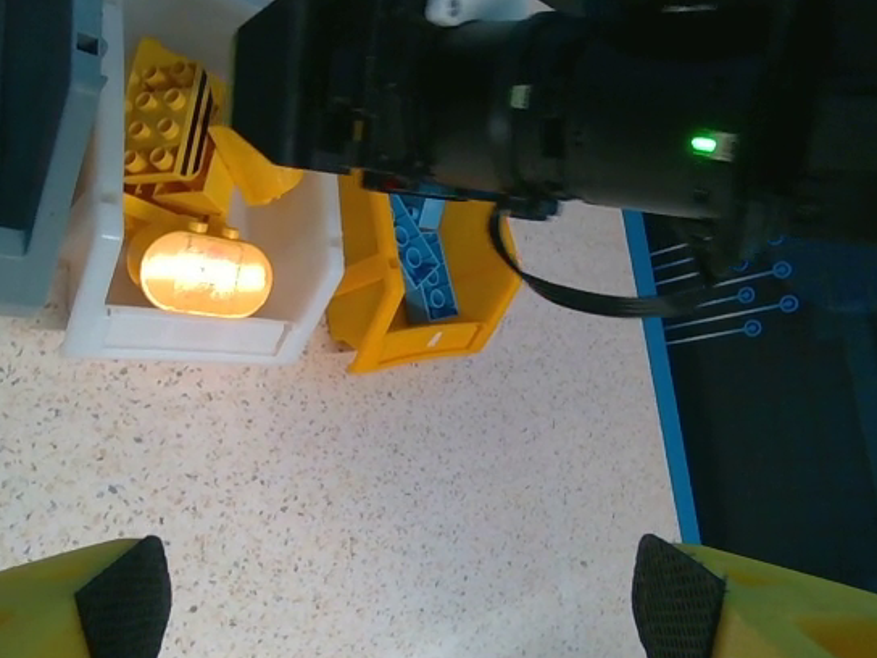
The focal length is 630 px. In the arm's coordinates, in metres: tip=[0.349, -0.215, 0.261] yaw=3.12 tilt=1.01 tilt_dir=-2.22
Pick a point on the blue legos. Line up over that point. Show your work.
Blue legos: at (426, 255)
Where the gripper would land: (9, 537)
Offset right in the image ≈ 0.221 m
Offset up in the image ≈ 0.188 m
Image right, in the arm's axes = (cos(yaw), sin(yaw)) = (cos(3.12), sin(3.12)) = (-1.000, 0.022)
Image up, in the arm's axes = (-sin(yaw), cos(yaw)) = (-0.022, -1.000)
Move = offset right · image right + offset up · image up = 0.221 · (-1.000, 0.022) + 0.188 · (-0.022, -1.000) = (-0.225, -0.183) m
Goal = tip + move = (0.349, -0.215) + (-0.225, -0.183) = (0.124, -0.398) m
Length of the move = √((-0.225)² + (-0.183)²) = 0.290 m
Lined up before moving (within 0.02 m)? 0.290 ≥ 0.02, so no
